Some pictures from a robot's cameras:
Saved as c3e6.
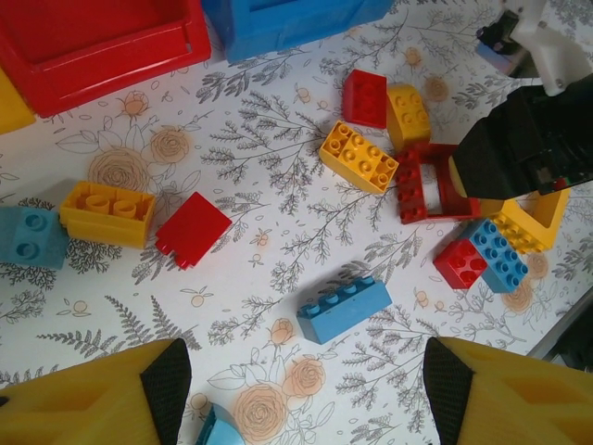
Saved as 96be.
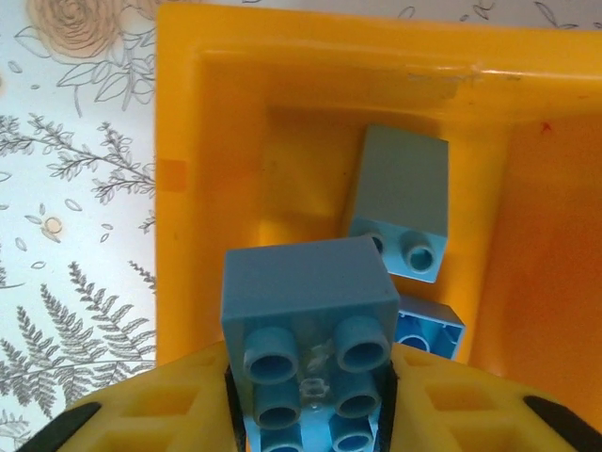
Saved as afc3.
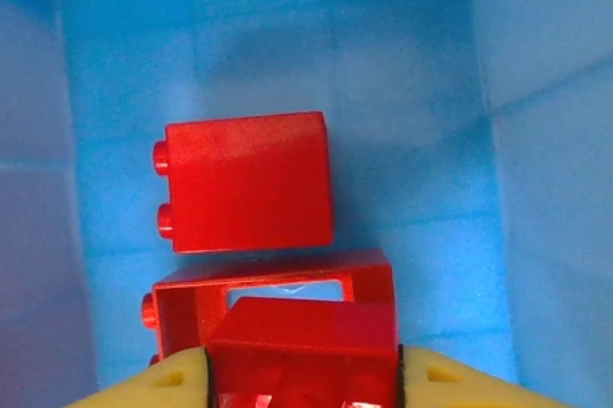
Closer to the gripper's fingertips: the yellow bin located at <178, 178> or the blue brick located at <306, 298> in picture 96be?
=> The blue brick
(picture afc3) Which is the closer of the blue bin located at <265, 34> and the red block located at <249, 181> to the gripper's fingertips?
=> The red block
